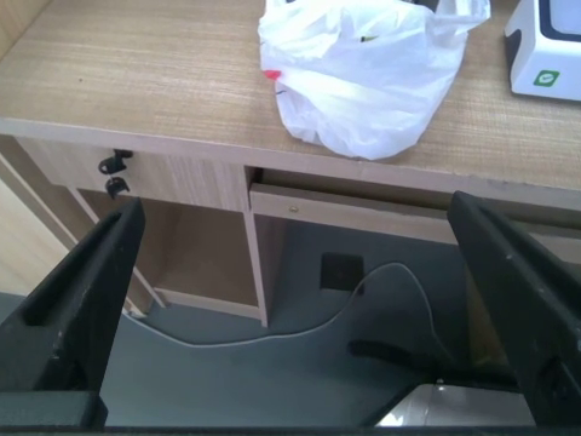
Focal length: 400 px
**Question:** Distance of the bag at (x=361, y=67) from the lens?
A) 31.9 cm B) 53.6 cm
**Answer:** A

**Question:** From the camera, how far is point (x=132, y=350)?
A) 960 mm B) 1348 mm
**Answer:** A

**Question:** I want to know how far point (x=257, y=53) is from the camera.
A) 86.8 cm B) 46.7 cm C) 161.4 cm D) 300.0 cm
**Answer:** B

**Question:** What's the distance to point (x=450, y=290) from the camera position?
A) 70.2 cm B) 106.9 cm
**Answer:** B

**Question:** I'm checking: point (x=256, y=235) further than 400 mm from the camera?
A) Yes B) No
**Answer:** A

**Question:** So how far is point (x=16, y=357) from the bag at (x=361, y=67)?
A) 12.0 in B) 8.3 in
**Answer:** A

